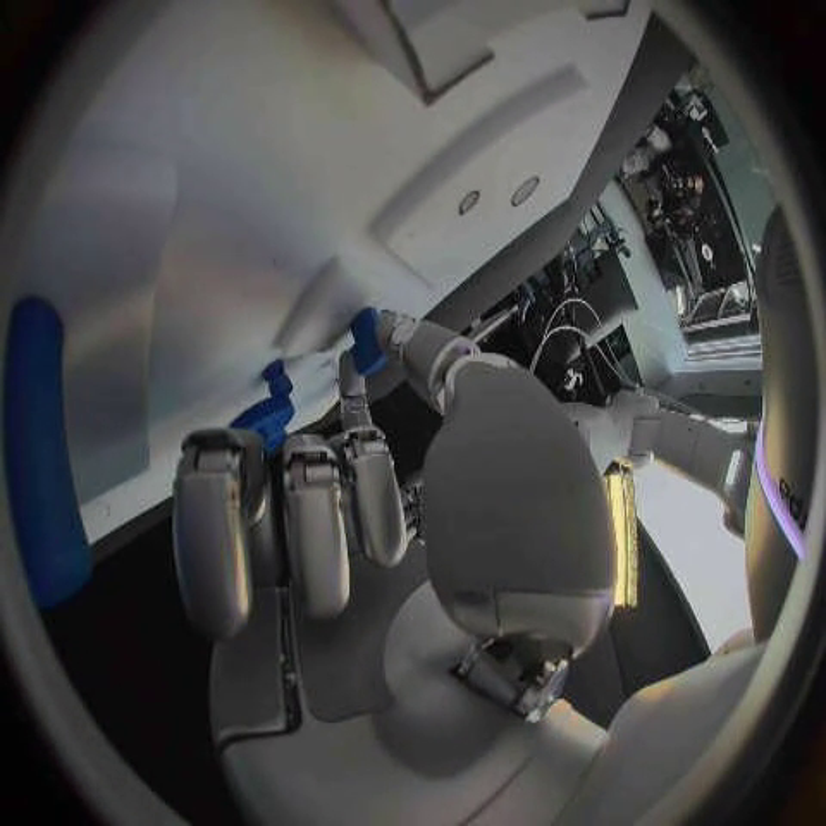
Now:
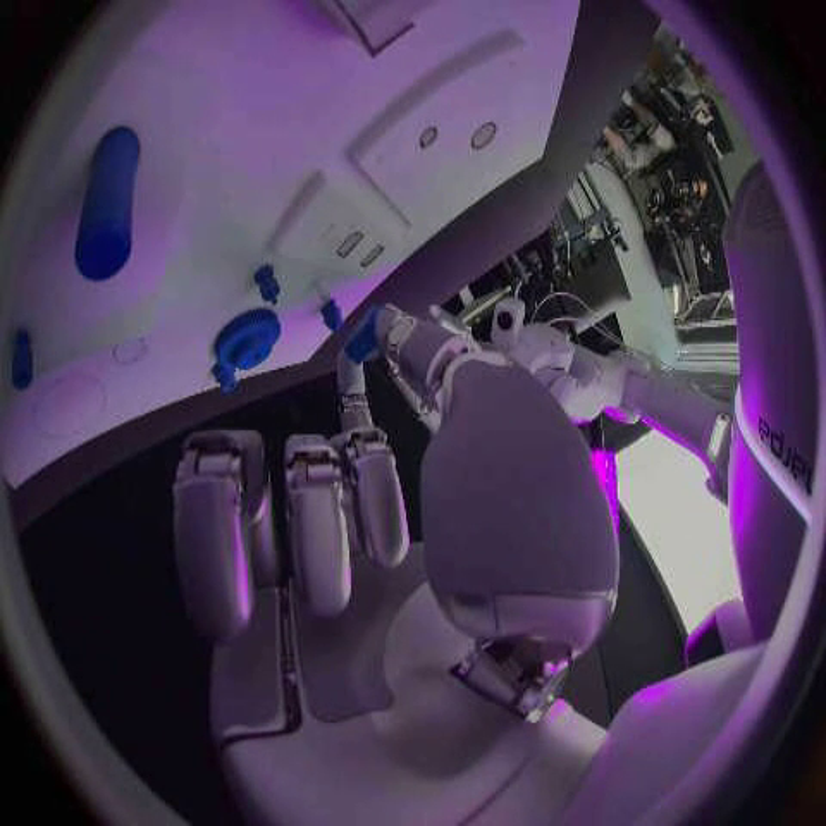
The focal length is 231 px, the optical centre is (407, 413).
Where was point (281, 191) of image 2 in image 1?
[287, 288]
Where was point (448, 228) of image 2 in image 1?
[468, 279]
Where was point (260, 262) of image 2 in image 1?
[268, 360]
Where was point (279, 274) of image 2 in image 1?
[291, 370]
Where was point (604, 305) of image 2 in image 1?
[612, 317]
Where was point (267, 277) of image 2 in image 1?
[277, 376]
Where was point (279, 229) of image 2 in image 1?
[288, 327]
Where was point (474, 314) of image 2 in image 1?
[482, 335]
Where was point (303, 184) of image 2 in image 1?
[315, 274]
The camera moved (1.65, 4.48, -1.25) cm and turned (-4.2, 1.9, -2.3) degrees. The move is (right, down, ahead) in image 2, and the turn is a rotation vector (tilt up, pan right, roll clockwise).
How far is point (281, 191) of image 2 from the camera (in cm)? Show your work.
Same point in image 1: (287, 288)
Lens distortion: too large to triangulate
Depth by eye ≈ 9.0 cm
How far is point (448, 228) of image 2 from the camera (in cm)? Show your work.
Same point in image 1: (468, 279)
Lens distortion: too large to triangulate
Depth by eye ≈ 24.5 cm
